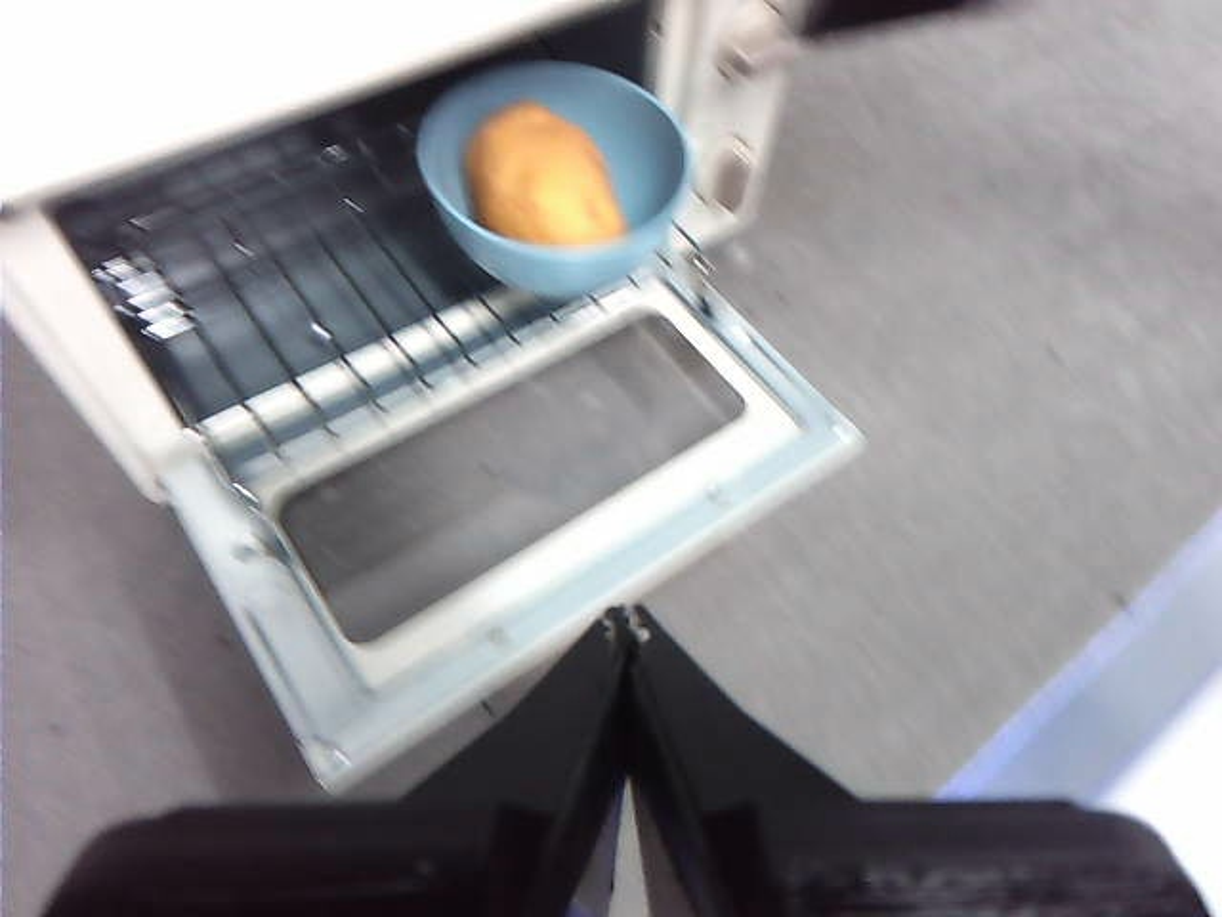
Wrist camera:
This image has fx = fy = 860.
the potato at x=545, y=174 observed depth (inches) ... 15
